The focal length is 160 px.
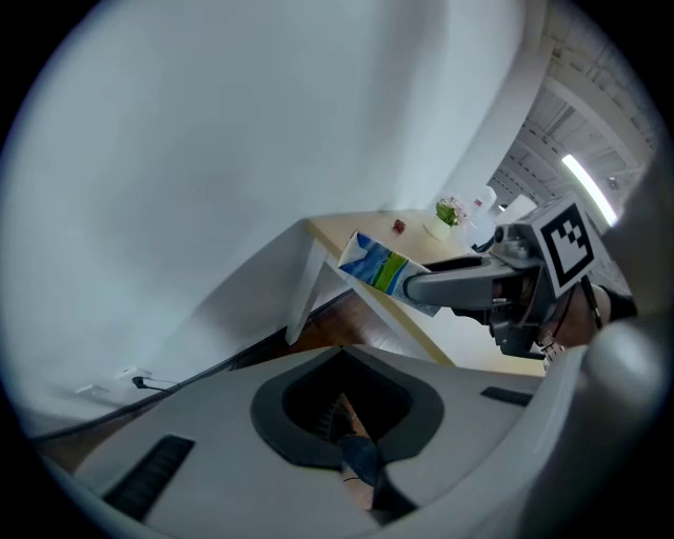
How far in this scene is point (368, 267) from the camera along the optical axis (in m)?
0.146

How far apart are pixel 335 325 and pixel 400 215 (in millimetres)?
774

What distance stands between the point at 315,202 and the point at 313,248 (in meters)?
0.107

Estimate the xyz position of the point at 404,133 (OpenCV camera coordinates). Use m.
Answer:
(0.183, -0.366, 0.339)

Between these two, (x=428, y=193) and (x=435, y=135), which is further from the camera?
(x=428, y=193)

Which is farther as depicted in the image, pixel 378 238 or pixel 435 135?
pixel 435 135

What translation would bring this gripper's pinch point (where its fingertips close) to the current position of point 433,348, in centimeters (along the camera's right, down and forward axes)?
(14.6, 8.1, 10.6)

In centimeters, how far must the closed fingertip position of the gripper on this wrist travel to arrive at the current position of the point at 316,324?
91.6

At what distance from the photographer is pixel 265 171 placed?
207 millimetres

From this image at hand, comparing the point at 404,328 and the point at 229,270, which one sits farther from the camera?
the point at 229,270

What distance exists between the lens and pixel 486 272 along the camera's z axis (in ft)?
0.341

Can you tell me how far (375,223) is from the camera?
0.450m

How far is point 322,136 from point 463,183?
1359 millimetres

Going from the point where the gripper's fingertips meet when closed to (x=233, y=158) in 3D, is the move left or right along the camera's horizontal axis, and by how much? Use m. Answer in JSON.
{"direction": "left", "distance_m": 0.146}

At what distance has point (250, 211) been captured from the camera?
23.7 centimetres

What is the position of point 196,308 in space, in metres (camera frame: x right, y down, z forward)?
(-0.316, 0.096, 0.277)

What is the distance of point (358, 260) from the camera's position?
145mm

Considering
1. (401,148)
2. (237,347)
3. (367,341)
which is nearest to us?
(401,148)

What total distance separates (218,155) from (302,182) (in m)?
0.151

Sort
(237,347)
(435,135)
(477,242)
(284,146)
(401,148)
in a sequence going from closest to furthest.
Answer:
1. (284,146)
2. (401,148)
3. (435,135)
4. (237,347)
5. (477,242)

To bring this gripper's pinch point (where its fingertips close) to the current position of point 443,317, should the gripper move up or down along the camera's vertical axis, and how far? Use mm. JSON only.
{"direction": "down", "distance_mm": 47}

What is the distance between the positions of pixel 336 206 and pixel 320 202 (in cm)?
5.9

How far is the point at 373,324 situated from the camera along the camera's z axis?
1.137 metres

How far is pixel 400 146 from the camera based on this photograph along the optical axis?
373mm

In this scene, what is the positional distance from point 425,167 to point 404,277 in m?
0.700

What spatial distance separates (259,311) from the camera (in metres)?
0.478

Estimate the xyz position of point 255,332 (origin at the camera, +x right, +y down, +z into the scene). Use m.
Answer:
(-0.330, 0.264, 0.563)
